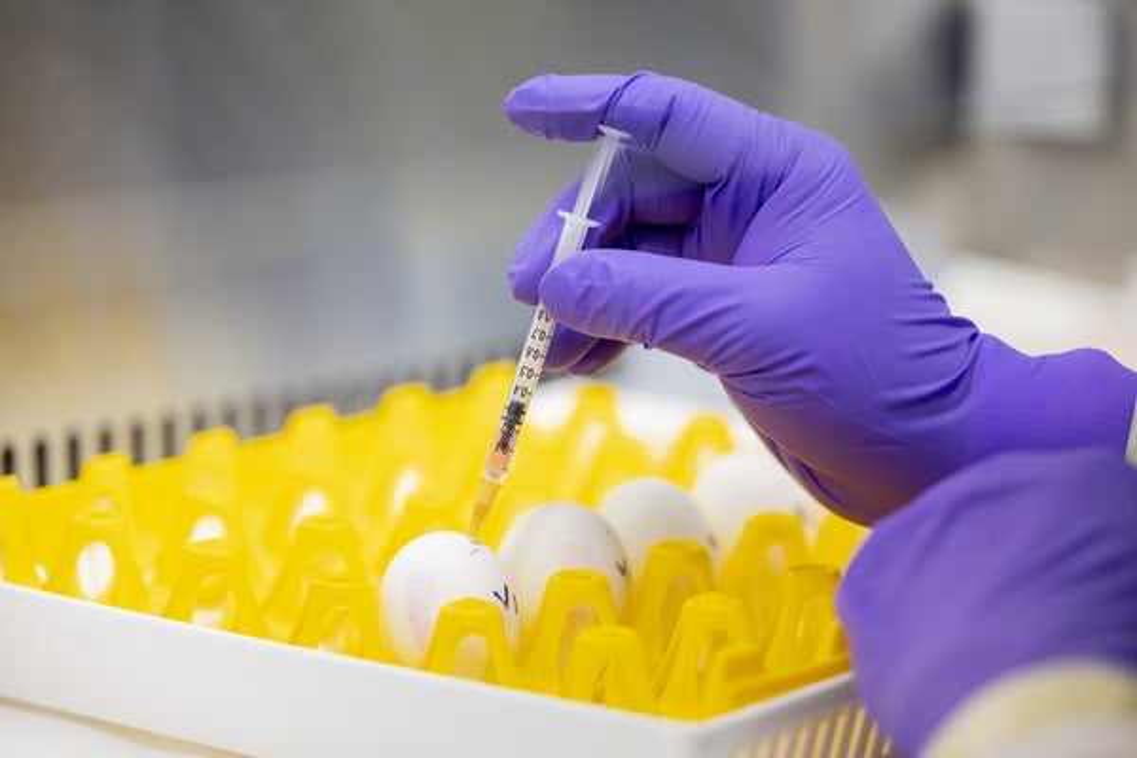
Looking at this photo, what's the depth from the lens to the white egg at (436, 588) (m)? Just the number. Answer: 0.694
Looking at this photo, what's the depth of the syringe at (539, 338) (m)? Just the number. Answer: 0.745
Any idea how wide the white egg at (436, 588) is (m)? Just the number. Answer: 0.042
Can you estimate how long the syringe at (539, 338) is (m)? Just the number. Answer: 0.131
